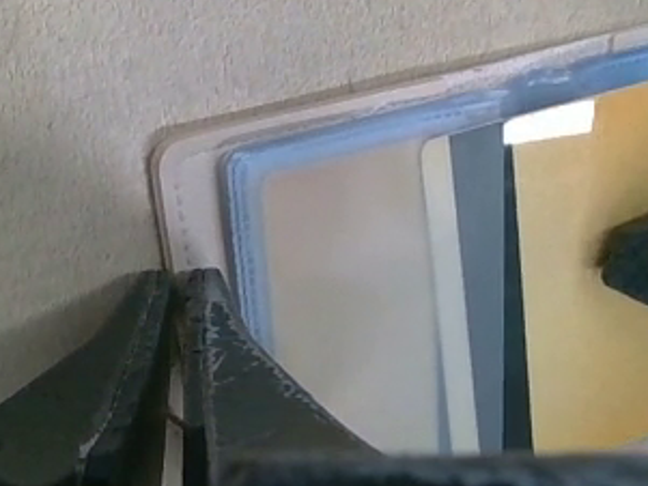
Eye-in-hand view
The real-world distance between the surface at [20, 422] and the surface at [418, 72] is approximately 11 centimetres.
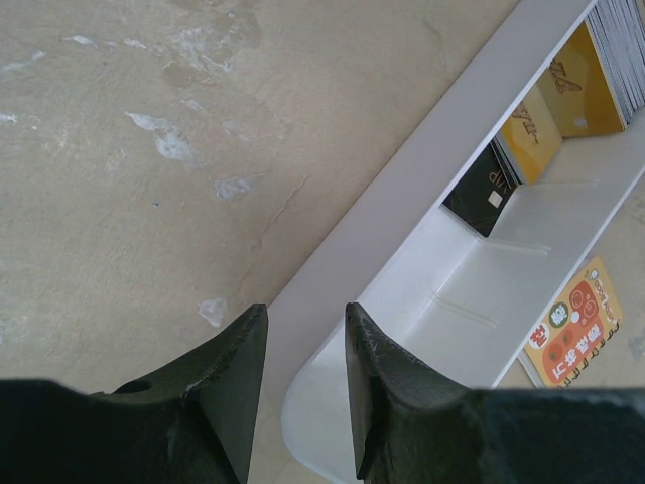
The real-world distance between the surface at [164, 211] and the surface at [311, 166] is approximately 9 centimetres.
